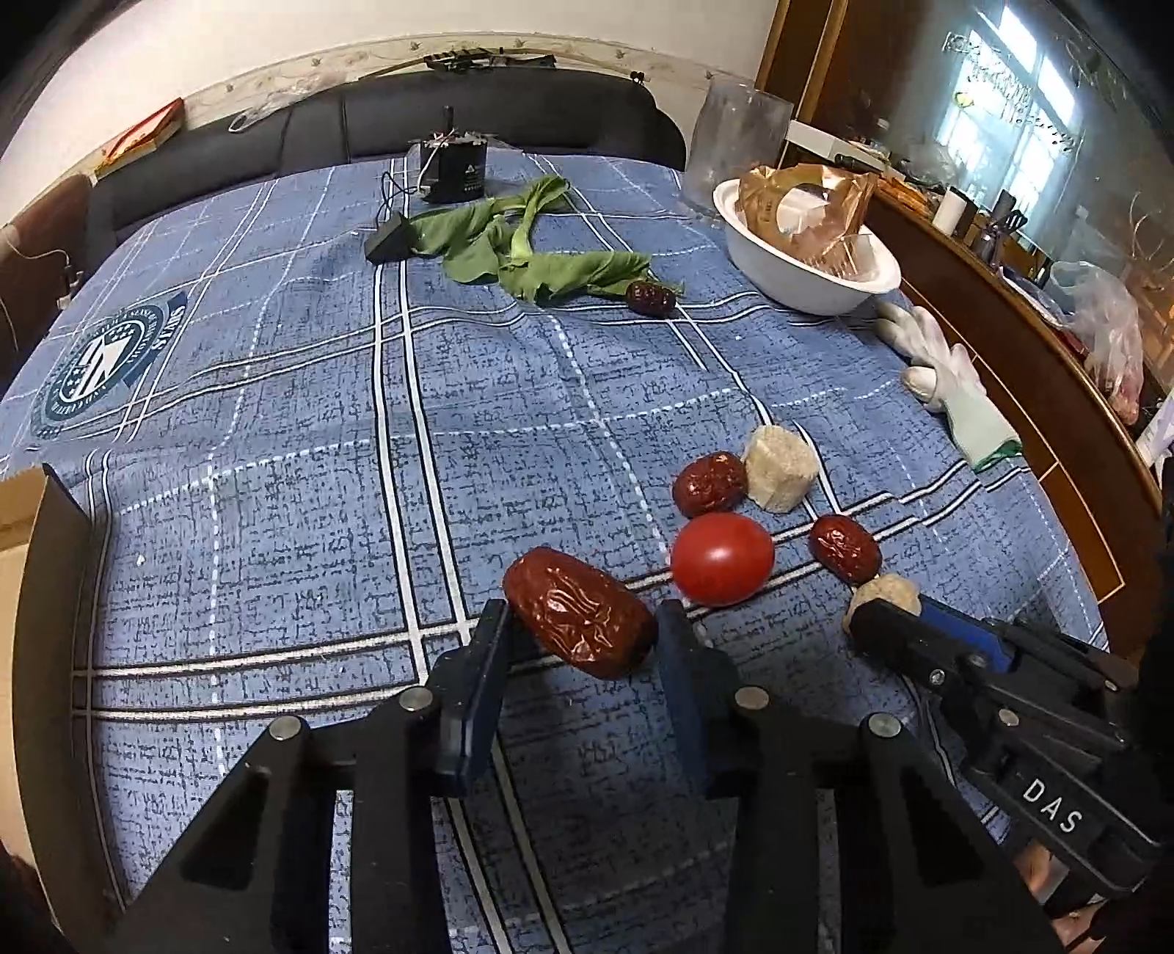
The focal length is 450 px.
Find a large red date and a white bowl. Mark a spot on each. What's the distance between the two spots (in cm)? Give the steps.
Large red date: pixel (578, 611), depth ~ 11.2 cm
White bowl: pixel (806, 274), depth ~ 22.8 cm
Gap across the image ~ 21.4 cm
Depth gap = 22.8 - 11.2 = 11.6 cm
Total distance = sqrt(gap across the image**2 + depth gap**2) = sqrt(21.4**2 + 11.6**2) = 24.3 cm
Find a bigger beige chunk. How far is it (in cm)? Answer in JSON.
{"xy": [780, 467], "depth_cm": 15.0}
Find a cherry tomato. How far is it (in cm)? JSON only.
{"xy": [721, 558], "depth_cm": 12.4}
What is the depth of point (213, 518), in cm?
12.2
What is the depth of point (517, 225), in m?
0.27
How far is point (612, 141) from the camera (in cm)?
90.6
